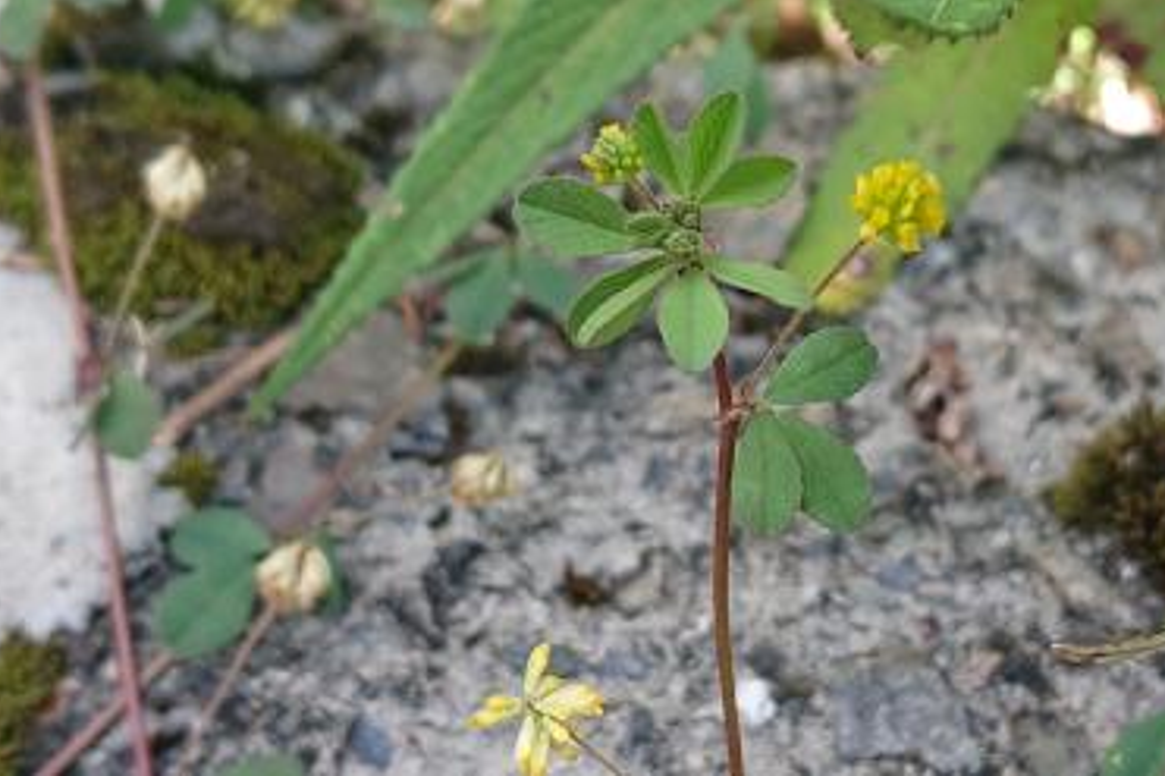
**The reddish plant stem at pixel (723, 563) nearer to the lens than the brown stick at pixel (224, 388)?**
Yes

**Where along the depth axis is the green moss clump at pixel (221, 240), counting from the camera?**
About 27.3cm

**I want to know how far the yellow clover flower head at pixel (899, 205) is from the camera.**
About 21.1cm

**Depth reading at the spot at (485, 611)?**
About 23.9cm

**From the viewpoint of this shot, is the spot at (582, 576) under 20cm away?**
No

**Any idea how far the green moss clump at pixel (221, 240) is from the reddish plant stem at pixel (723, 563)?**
About 8.8cm

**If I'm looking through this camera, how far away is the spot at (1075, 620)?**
About 23.8cm

